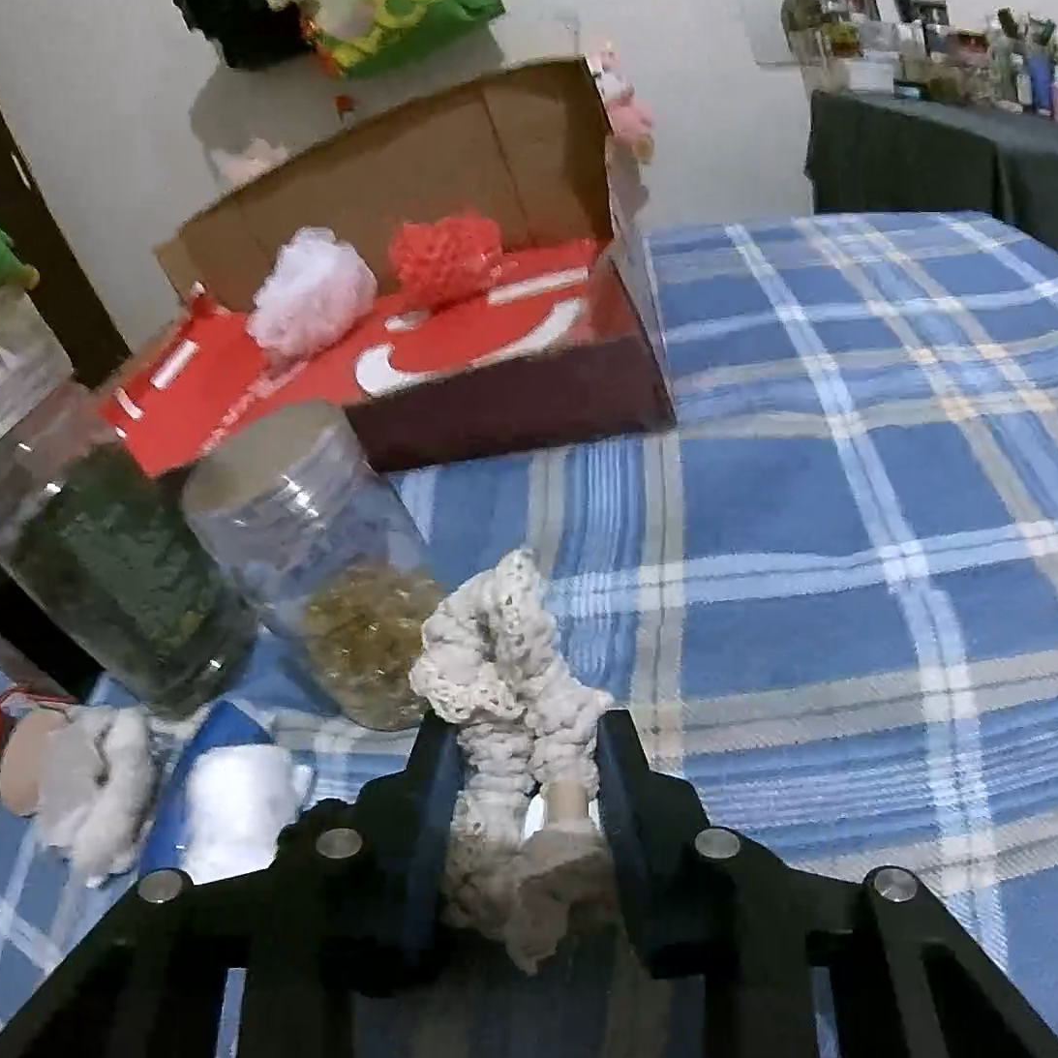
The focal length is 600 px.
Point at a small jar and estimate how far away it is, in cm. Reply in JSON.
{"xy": [320, 542], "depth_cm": 11.4}
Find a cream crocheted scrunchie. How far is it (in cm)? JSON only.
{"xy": [492, 669], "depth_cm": 11.7}
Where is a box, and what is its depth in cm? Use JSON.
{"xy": [514, 144], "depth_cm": 32.9}
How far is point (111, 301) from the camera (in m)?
1.294
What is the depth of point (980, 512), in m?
0.134
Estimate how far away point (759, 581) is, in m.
0.145
